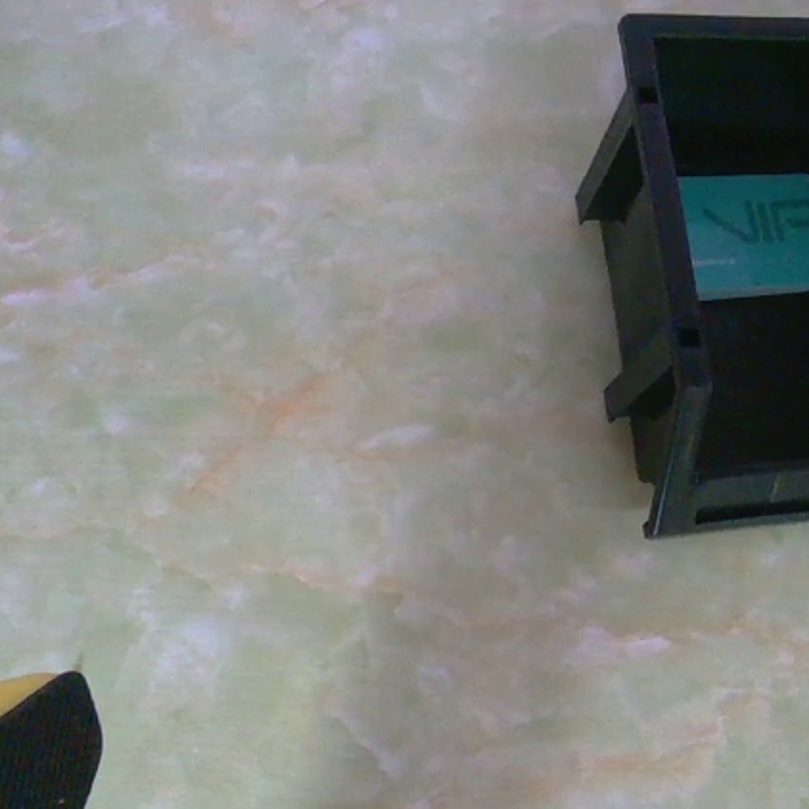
Prompt: Would nudging the camera leftward bring the black bin at (662, 376) closer to the middle of the view?
Response: no

Prompt: To keep the teal card at (758, 236) in the shot while discarding one half, right or left, which half goes?
Response: left

